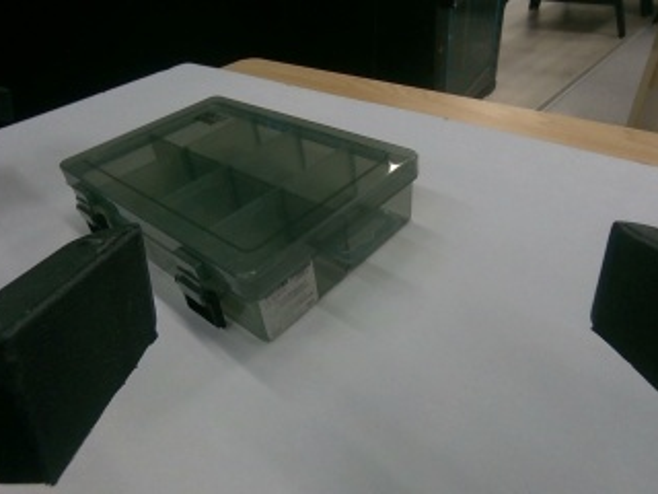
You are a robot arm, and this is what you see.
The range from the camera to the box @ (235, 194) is 0.266 m.
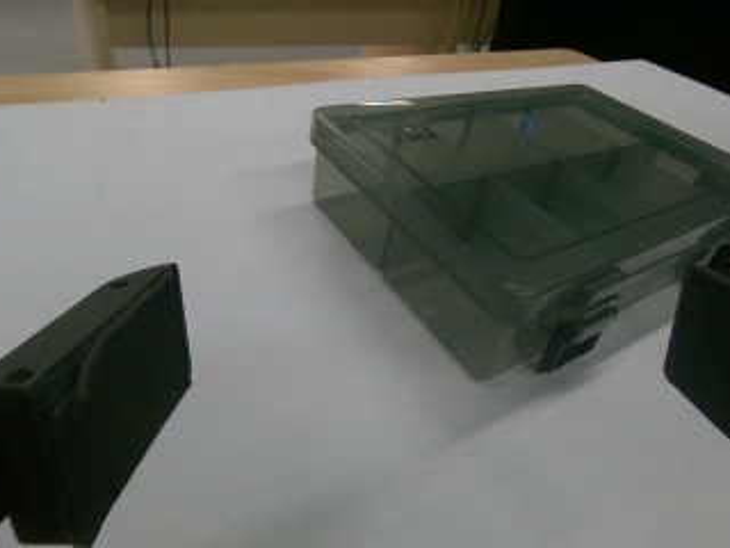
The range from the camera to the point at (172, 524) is 0.127 m.
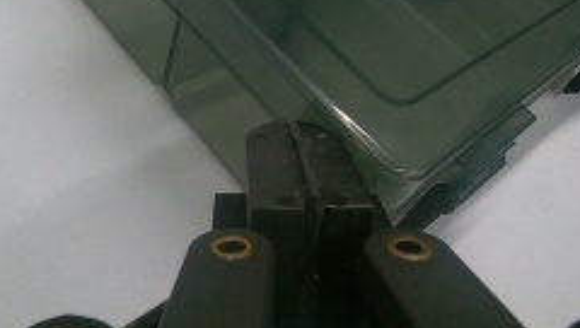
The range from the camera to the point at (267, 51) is 0.106 m.
